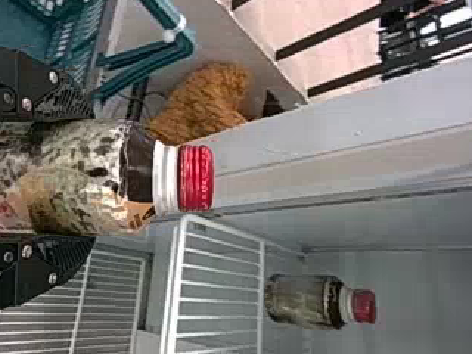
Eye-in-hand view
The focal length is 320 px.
Making a collage where they overlap and the real depth order is kept, which of the red-capped bottle at column 81, row 177 or the dark bottle at column 311, row 303 goes behind?
A) the dark bottle
B) the red-capped bottle
A
The left gripper takes the red cap at column 195, row 157 and the right gripper takes the red-capped bottle at column 81, row 177, both held across their width. Which gripper is opened further, left arm or right arm?
A) left arm
B) right arm
B
If you set aside whichever of the dark bottle at column 311, row 303 and the red-capped bottle at column 81, row 177 is farther from the camera, is the red-capped bottle at column 81, row 177 what remains?
A) yes
B) no
A
Which would less easily pass through a narrow gap, the red cap at column 195, row 157 or the dark bottle at column 311, row 303?
A) the red cap
B) the dark bottle
B
Suppose the dark bottle at column 311, row 303 gets nudged to the left in the picture; would it end up more centred?
A) yes
B) no
A
Which of the red cap at column 195, row 157 or the dark bottle at column 311, row 303 would a right-to-left scan of the image pass over second?
A) the dark bottle
B) the red cap
B
